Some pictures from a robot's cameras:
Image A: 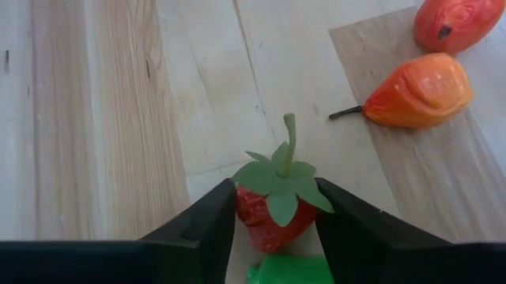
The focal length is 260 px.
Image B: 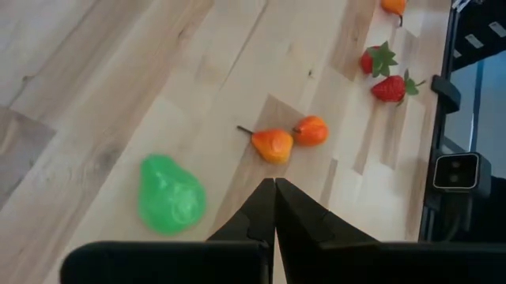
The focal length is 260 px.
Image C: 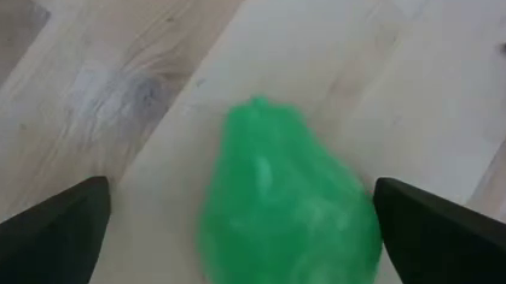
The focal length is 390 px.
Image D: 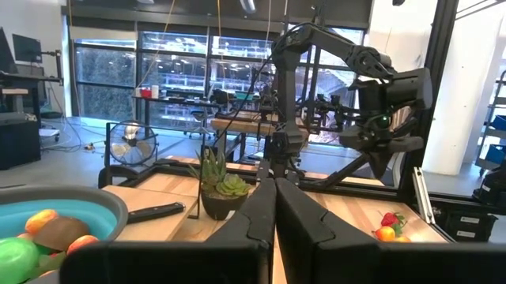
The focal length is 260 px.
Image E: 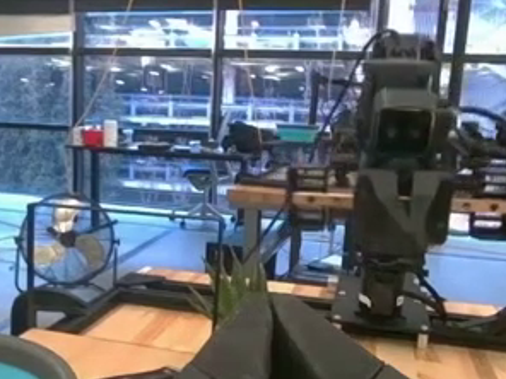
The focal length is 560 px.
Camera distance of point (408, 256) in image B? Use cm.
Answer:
roughly 3.4 cm
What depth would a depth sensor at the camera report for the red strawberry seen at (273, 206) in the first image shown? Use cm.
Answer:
roughly 8.6 cm
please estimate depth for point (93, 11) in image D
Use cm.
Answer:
roughly 440.3 cm
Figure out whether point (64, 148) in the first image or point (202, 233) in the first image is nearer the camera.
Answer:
point (202, 233) in the first image
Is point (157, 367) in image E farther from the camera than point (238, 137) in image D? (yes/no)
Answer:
no
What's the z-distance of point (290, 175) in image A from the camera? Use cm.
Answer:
roughly 9.4 cm
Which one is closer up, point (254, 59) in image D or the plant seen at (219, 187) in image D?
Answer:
the plant seen at (219, 187) in image D
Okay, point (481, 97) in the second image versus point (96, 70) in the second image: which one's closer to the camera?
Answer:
point (96, 70) in the second image
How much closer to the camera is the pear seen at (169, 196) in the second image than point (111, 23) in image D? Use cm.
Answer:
423.8 cm
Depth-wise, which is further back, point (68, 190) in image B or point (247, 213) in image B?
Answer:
point (68, 190) in image B
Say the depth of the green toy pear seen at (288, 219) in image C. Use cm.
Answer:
roughly 9.6 cm
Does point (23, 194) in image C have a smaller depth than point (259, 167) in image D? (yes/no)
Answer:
yes
